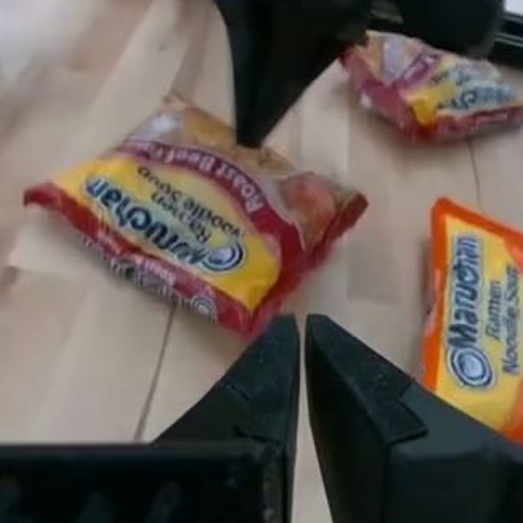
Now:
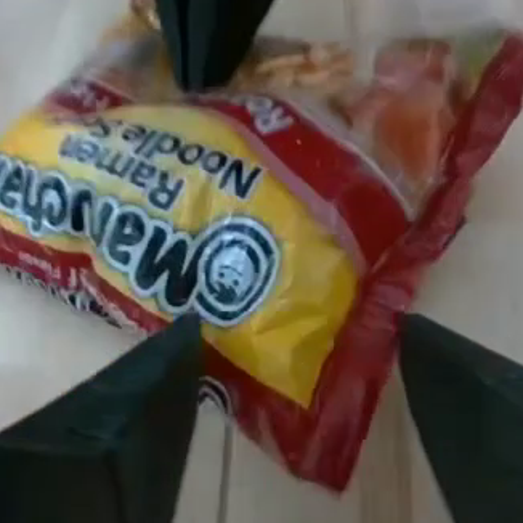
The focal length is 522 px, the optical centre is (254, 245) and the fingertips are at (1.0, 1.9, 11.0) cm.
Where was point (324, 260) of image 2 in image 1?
[267, 259]
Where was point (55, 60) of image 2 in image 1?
[91, 120]
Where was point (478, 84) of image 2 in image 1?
[345, 207]
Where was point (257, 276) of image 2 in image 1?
[233, 258]
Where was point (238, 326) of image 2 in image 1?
[221, 275]
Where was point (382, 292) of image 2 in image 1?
[287, 278]
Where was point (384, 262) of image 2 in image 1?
[290, 266]
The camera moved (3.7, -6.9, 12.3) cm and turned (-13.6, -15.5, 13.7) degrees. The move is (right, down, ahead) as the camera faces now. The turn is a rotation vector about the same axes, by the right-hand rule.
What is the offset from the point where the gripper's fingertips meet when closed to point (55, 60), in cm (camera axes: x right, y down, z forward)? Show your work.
Same point in image 1: (91, 120)
Lens distortion: small
Without the rotation = (91, 120) rotated by (13.6, 15.5, -13.7) degrees = (189, 18)
Parallax in x = 189 - 55 = 134 px
Pixels from centre = 189 - 254 = -65 px
Depth = (focal length × move right - pixels from centre × move ahead) / parallax = (522 × 3.7 - (-65) × 12.3) / 134 = (1931.4 - (-799.5)) / 134 = 2730.9 / 134 = 20.4 cm
Right of the camera = (x - centre x) × depth / focal length = (55 - 254) × 20.4 / 522 = -7.8 cm
Down from the camera = (y - centre y) × depth / focal length = (60 - 245) × 20.4 / 522 = -7.2 cm
From the fingertips = (right, down, depth) - fingertips = (-7.8, -7.2, 20.4) - (1.0, 1.9, 11.0) = (-8.8, -9.1, 9.4) cm
Between the fingers? no
